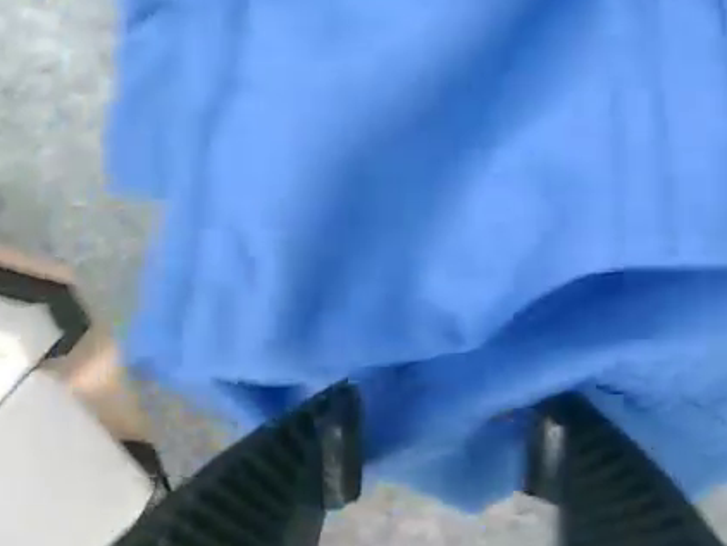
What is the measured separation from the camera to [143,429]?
0.738 ft

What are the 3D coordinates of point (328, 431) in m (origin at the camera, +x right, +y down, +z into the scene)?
(-0.005, 0.024, 0.119)

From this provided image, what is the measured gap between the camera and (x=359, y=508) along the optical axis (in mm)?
230

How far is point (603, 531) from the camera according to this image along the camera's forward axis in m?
0.095

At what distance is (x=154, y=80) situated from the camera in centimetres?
17.3

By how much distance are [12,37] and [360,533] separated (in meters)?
0.161

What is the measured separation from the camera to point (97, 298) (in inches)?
8.14

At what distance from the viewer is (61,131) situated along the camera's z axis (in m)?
0.186

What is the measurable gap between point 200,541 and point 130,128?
111mm

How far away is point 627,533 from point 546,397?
0.122 ft

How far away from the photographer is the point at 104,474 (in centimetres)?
22.4

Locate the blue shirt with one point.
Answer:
[457,183]

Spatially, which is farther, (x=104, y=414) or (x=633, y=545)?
(x=104, y=414)

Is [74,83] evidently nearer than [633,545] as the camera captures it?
No

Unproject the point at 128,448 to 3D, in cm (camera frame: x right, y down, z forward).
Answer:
(-6.8, 5.1, 22.9)

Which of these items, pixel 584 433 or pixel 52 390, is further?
pixel 52 390

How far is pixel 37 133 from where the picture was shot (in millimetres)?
187

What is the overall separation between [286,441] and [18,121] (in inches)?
4.54
